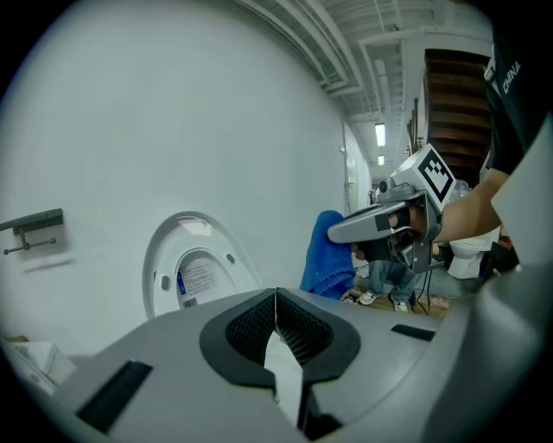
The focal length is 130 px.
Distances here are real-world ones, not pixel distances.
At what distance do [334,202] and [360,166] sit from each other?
2.204m

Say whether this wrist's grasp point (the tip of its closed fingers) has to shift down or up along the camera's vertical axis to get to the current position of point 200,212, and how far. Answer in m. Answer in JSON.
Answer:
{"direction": "up", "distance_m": 0.088}

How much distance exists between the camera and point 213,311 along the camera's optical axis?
64 millimetres

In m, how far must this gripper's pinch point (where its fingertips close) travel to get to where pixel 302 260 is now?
1.076

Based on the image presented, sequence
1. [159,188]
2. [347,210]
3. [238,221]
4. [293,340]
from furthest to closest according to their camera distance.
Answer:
1. [347,210]
2. [238,221]
3. [159,188]
4. [293,340]

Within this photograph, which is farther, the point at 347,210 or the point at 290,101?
the point at 347,210

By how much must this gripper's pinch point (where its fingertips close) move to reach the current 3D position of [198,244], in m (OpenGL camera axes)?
(-0.275, -0.023, -0.299)

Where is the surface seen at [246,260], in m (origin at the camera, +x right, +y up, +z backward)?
(-0.122, -0.161, -0.527)

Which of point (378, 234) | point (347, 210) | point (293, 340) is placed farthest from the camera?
point (347, 210)

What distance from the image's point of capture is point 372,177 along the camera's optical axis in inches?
159.09

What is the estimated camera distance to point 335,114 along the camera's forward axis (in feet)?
5.191

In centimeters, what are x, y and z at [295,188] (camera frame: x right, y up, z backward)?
(14.8, 25.5, -95.4)

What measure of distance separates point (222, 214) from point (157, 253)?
1.003 ft

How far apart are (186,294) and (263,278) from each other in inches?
19.52

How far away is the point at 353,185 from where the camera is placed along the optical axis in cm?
232.2

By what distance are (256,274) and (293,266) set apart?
54.5cm

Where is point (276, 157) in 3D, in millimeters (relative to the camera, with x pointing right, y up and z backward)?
(5, 415, -783)

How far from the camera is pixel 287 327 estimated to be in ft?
0.285

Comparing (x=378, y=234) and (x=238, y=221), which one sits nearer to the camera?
(x=378, y=234)

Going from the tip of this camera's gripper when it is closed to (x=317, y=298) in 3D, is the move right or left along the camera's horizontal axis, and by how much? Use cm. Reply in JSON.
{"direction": "right", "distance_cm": 2.4}

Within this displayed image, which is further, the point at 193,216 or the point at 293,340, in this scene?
the point at 193,216

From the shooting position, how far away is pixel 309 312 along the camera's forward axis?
0.225ft

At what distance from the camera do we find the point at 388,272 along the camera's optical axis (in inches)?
33.77

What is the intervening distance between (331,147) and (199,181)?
159.3cm

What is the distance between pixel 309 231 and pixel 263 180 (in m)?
0.664

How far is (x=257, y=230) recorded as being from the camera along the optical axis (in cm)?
71.8

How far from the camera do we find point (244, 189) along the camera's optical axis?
2.097 feet
